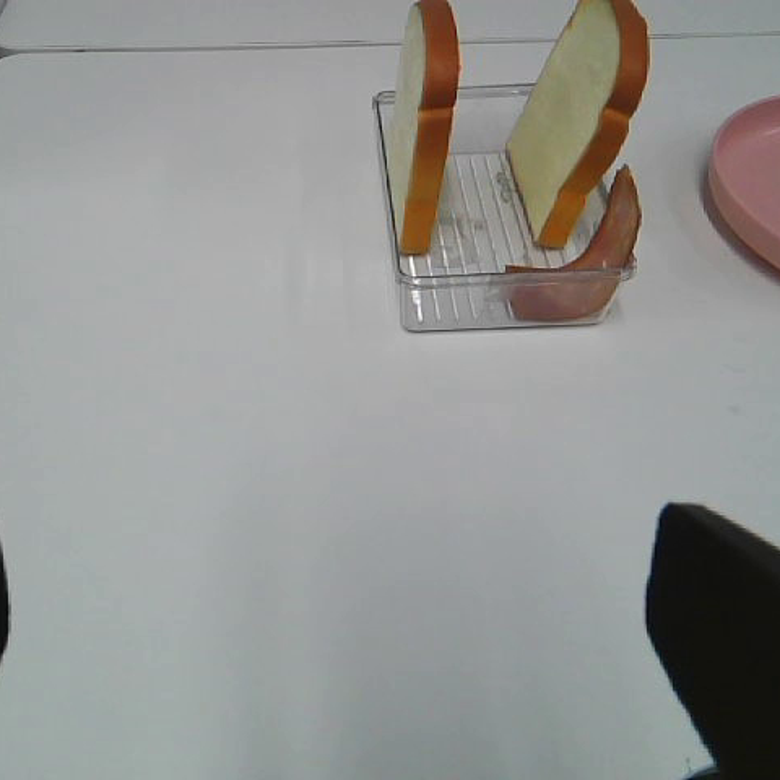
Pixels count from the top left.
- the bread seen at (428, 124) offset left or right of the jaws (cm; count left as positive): -6.3
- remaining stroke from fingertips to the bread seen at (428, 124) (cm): 36.7
